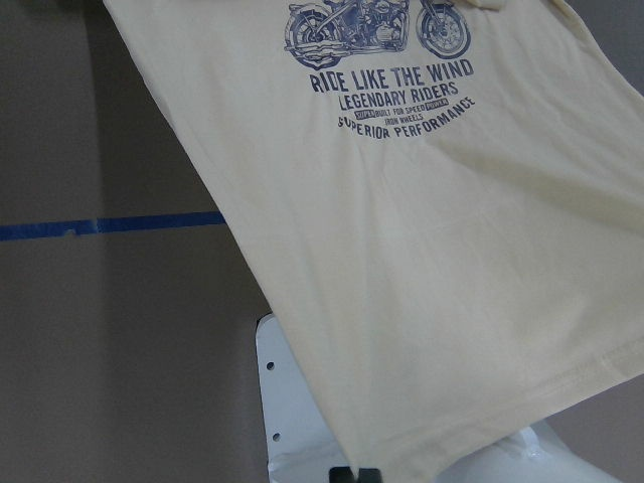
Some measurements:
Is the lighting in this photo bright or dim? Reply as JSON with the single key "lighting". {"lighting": "dim"}
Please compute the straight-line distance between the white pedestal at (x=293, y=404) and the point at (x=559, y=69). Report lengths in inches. 14.5
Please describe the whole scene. A cream-coloured piece of clothing with a dark blue printed graphic and lettering is spread out across most of the view. Below it is a white object with small holes near its edge, and the surface around them is dark grey-brown with a strip of blue tape running across the left side.
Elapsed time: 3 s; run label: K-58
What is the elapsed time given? The elapsed time is 3 s.
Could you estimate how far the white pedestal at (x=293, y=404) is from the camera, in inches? 14.2
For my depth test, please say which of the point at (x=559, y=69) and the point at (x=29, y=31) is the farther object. point at (x=559, y=69)
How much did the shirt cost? Can't tell from the photo.
